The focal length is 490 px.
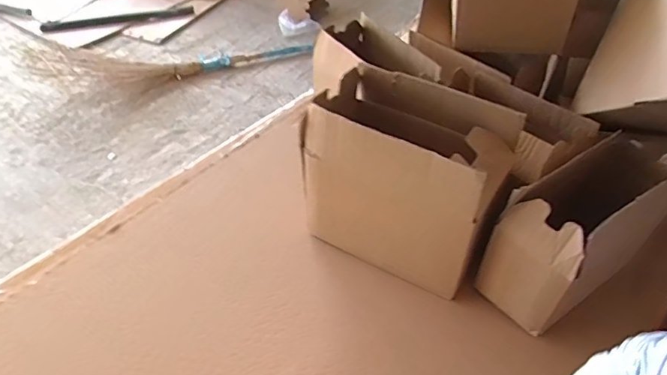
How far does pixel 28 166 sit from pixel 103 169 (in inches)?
11.35

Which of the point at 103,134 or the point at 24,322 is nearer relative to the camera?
the point at 24,322

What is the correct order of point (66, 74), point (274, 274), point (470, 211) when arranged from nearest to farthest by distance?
point (470, 211) → point (274, 274) → point (66, 74)

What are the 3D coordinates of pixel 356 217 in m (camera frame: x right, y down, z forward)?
(0.030, 0.039, 0.623)

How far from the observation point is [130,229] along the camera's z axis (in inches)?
28.19

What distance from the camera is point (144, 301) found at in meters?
0.638

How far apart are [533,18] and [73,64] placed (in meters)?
2.177

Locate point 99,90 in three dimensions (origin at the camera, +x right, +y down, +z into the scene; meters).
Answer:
(-1.049, -0.434, 2.304)

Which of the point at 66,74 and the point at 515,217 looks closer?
the point at 515,217

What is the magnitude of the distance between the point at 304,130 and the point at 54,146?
1.822 meters

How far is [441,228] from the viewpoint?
1.824ft

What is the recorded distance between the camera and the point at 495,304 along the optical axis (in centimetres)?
62.4

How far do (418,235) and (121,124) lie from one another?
1897 millimetres

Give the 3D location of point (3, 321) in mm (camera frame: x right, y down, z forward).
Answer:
(-394, 161, 605)

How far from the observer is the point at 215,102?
2297 millimetres

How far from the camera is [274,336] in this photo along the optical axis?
601 millimetres

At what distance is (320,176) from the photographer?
24.27 inches

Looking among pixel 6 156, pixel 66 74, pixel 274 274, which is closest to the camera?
pixel 274 274

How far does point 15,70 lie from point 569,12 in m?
2.531

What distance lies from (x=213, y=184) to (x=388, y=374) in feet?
1.309

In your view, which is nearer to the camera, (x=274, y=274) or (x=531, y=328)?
(x=531, y=328)

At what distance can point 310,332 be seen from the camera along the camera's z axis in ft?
1.988

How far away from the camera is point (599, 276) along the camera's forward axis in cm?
61.3
